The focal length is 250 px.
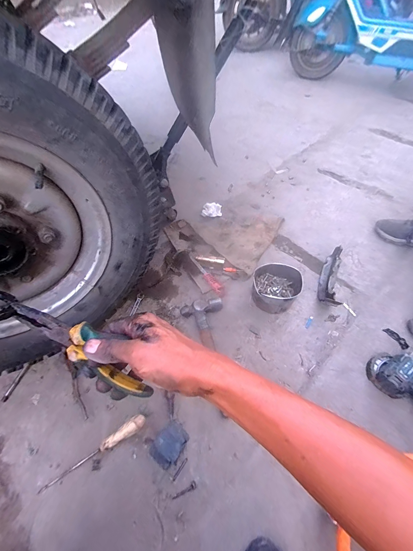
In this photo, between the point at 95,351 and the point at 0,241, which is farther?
the point at 0,241

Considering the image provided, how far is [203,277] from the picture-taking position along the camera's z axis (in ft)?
2.676

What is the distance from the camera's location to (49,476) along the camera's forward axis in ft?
1.820

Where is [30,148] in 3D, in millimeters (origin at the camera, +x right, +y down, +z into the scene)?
(-228, -164, 324)

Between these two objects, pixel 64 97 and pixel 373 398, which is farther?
pixel 373 398

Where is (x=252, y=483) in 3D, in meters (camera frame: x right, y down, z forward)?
(0.099, 0.443, 0.531)

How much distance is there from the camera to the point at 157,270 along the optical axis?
0.853 meters

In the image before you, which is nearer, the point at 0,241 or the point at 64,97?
the point at 64,97

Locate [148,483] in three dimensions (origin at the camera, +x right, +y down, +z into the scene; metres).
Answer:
(-0.126, 0.452, 0.542)

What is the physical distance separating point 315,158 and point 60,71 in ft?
3.961

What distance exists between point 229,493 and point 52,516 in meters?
0.373

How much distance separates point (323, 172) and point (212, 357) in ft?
3.969

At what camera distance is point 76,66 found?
301 mm

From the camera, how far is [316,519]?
1.607 feet

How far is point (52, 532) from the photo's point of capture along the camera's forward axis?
1.657 feet

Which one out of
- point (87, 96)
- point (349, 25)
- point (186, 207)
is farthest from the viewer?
point (349, 25)

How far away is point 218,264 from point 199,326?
0.741 feet

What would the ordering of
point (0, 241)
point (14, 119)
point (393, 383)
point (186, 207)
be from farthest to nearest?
point (186, 207) > point (393, 383) > point (0, 241) > point (14, 119)

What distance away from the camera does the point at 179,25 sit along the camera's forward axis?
1.287 feet

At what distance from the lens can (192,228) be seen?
94.9cm

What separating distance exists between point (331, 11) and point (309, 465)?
216.2 centimetres

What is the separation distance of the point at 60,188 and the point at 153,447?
56.6 centimetres

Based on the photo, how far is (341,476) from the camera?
0.618 feet
